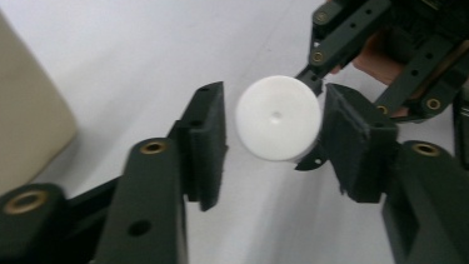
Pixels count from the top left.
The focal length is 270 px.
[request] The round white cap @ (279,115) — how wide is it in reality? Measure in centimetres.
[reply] ~3.0 centimetres.
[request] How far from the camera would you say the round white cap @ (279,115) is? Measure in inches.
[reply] ~3.8 inches.
